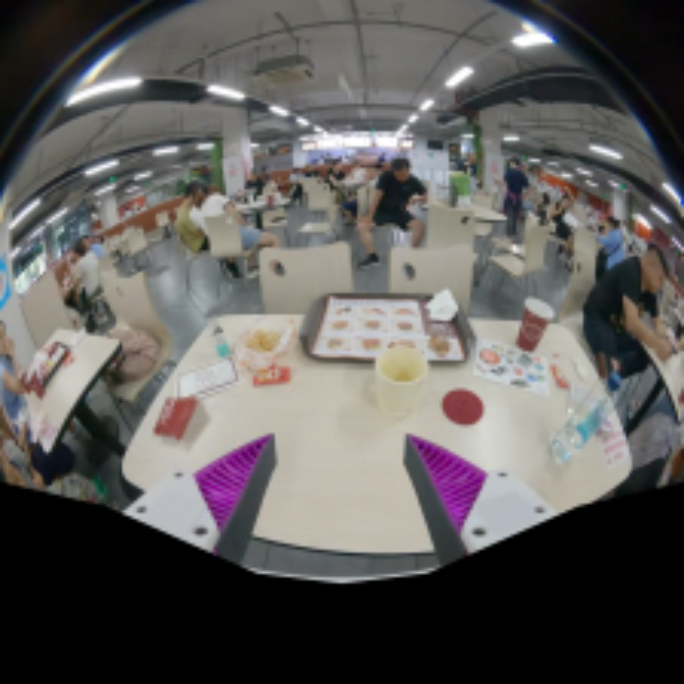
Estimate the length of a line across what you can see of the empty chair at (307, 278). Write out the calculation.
Actual span ≈ 34.9 cm
Opposite edges: (260, 282), (351, 275)
Span in the image = √((351 − 260)² + (282 − 275)²) = 91 px
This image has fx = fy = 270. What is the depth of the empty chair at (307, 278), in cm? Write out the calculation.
Distance from the camera = focal length × actual span ÷ span in the image = 270 × 34.9 ÷ 91 = 103.5 cm
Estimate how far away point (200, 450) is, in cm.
42.9
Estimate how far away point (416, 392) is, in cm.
44.2
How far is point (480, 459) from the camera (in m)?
0.391
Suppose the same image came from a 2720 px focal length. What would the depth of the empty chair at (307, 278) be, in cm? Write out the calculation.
Distance from the camera = focal length × actual span ÷ span in the image = 2720 × 34.9 ÷ 91 = 1043.2 cm
